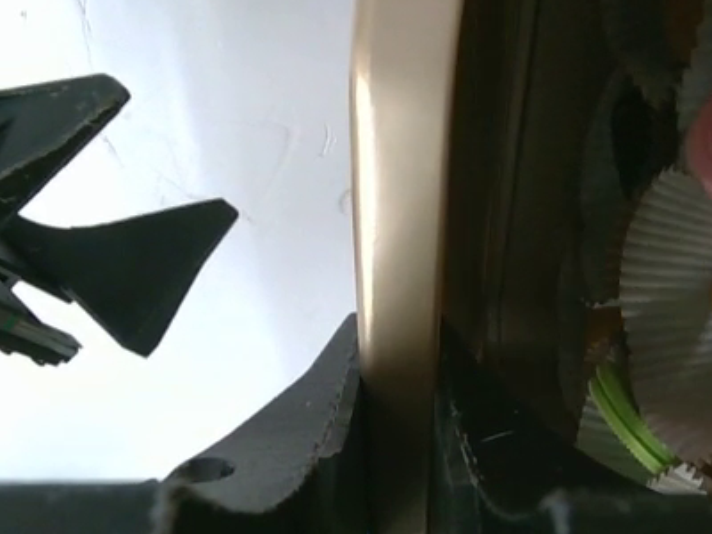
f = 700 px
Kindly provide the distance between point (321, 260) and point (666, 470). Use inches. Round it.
14
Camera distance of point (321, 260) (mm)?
518
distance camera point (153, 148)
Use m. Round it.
0.48
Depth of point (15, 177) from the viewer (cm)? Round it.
24
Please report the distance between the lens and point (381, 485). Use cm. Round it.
13
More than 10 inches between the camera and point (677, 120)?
no
